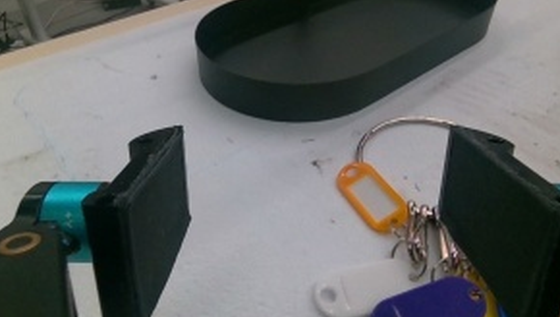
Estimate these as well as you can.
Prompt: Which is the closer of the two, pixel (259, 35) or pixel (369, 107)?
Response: pixel (369, 107)

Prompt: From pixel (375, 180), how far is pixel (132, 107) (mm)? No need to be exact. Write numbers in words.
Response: one hundred seventy-eight millimetres

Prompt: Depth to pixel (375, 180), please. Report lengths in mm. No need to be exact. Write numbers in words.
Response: two hundred thirty-five millimetres

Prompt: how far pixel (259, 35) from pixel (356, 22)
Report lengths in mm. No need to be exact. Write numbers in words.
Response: ninety-six millimetres

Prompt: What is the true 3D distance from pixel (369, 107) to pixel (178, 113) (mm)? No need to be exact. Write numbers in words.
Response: one hundred thirty-four millimetres

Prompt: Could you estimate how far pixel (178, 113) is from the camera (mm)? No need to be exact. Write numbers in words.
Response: two hundred ninety-two millimetres

